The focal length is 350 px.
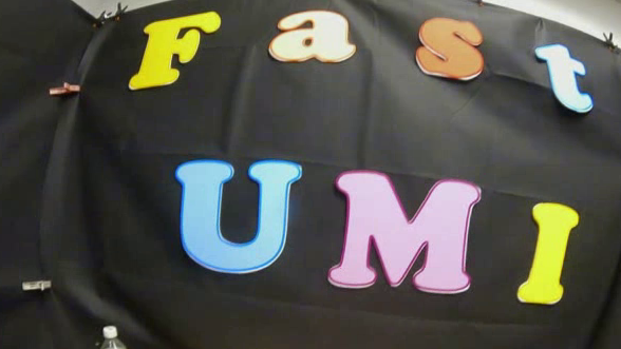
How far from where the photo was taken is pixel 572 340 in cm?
64.2

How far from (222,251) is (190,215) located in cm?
14.2

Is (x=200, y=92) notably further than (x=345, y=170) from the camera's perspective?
Yes

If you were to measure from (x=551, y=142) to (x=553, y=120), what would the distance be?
0.076 m

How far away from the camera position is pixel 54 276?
2.906ft

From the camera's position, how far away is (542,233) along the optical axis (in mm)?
719

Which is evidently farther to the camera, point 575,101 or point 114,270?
point 114,270

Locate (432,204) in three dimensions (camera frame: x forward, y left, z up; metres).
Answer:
(0.774, -0.284, -0.069)

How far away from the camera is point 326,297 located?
0.781m

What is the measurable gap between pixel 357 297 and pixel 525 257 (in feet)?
1.448

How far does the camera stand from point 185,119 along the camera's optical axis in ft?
3.038

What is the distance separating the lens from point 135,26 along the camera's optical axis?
1044 millimetres

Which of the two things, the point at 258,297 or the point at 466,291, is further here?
the point at 258,297

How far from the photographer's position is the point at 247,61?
921 mm

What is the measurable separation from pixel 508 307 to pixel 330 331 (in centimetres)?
46.5

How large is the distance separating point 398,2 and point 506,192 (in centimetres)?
68.2

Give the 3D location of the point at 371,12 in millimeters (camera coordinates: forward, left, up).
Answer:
(889, -165, 553)

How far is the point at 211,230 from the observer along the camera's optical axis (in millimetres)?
860

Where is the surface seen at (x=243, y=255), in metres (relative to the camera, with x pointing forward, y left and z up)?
(0.835, 0.170, -0.229)

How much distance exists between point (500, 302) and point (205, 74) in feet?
3.454

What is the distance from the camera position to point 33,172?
2.900ft
